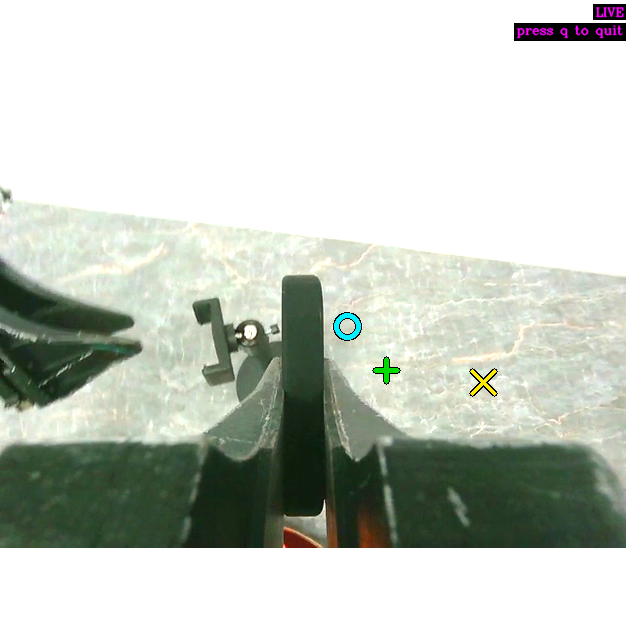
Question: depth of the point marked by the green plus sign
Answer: 0.497 m

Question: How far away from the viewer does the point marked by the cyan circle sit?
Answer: 0.531 m

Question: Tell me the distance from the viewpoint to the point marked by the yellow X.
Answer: 0.478 m

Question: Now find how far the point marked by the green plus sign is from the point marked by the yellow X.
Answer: 0.120 m

